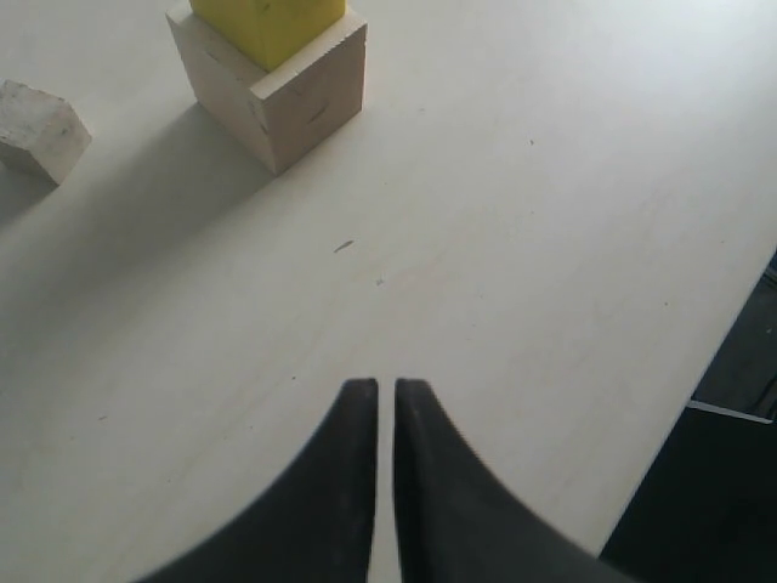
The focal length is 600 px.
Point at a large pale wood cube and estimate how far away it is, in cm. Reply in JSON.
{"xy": [282, 112], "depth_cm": 33.4}
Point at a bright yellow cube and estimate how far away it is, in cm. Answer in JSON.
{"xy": [268, 29], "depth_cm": 29.4}
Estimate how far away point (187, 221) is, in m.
0.370
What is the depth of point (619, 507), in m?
0.327
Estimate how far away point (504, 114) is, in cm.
41.7
